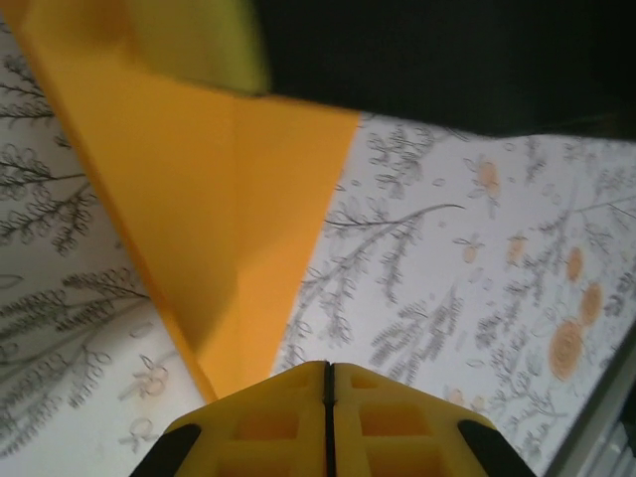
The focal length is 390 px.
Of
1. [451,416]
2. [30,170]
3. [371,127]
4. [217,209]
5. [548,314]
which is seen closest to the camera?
[451,416]

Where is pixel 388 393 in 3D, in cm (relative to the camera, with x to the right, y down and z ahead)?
(1.3, 2.9, 7.3)

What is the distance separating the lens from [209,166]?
12.4cm

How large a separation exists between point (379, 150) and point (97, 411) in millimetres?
135

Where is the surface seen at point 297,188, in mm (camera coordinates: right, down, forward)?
(-9, -19, 143)

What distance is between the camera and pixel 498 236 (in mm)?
207

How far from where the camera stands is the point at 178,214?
4.73 inches

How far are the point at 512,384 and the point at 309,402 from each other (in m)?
0.197

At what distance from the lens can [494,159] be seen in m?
0.201

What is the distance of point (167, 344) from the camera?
122 mm

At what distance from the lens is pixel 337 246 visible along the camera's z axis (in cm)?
15.3

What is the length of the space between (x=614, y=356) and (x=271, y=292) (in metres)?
0.290

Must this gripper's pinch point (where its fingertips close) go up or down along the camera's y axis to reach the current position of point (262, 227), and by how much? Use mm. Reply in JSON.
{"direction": "up", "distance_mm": 39}

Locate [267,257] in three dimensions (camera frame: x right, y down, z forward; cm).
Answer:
(-1.9, 0.7, 13.8)

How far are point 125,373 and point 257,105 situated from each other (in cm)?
9.5

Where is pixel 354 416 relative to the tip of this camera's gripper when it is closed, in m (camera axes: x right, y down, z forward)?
(0.004, -0.004, -0.028)

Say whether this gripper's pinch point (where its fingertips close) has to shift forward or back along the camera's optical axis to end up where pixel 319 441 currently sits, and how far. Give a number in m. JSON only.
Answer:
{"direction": "back", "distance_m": 0.035}

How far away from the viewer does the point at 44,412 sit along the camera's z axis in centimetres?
10.6

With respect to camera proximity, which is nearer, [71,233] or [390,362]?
[71,233]

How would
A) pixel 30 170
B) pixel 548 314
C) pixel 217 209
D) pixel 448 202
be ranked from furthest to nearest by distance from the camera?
pixel 548 314 > pixel 448 202 > pixel 217 209 > pixel 30 170

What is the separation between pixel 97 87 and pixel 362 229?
102 mm

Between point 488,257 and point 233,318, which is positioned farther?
point 488,257

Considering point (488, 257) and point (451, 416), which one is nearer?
point (451, 416)

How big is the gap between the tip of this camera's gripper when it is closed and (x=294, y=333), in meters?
0.053

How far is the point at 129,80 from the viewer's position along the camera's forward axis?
4.30 inches

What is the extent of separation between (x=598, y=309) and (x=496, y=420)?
0.407ft

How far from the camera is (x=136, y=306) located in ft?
0.383
